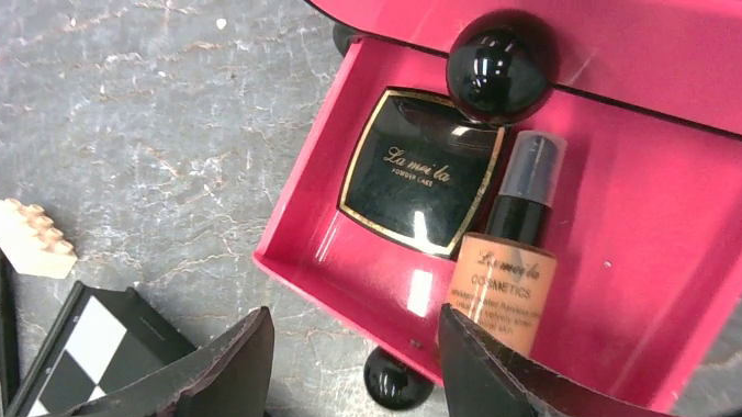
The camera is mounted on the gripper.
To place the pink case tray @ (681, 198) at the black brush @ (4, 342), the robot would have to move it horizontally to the left in the image.
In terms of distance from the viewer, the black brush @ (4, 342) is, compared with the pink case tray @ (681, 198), farther.
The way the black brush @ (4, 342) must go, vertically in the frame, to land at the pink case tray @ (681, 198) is up.
